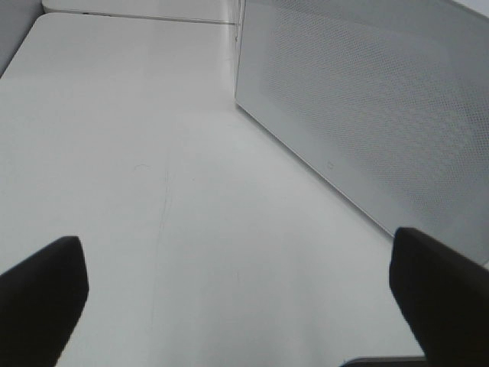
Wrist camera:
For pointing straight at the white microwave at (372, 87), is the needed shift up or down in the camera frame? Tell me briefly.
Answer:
Up in the wrist-cam view.
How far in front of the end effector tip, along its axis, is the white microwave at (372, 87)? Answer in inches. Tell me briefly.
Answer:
Approximately 10.2 inches.
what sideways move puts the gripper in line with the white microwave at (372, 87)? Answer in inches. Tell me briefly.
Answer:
Roughly 5.0 inches right.
